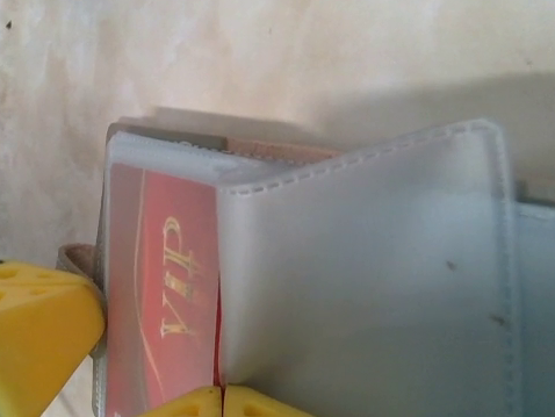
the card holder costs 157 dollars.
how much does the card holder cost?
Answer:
157 dollars
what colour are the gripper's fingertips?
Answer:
they're bright yellow.
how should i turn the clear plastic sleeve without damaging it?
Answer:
gently, by its edge
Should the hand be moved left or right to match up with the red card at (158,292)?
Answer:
left
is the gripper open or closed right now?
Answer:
looks open
